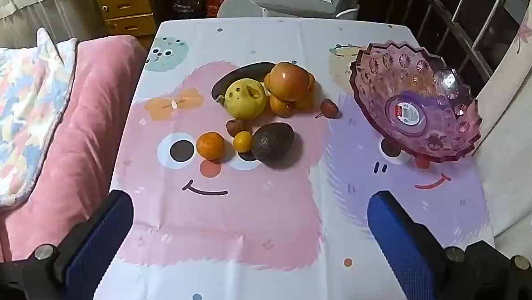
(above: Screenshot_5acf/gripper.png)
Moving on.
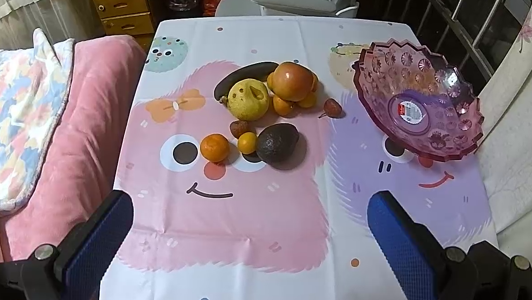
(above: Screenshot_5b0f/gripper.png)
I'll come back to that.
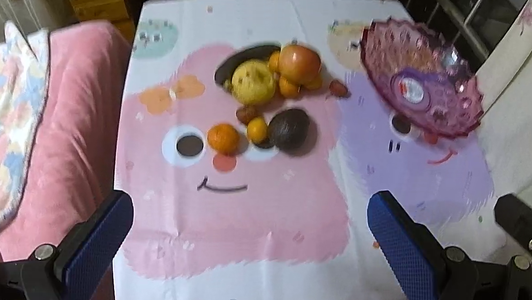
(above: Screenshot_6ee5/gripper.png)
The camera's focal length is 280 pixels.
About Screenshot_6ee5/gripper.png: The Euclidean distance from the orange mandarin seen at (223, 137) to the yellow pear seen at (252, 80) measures 3.6in.
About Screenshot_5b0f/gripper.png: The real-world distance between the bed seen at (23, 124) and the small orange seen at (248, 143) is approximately 27.4in.
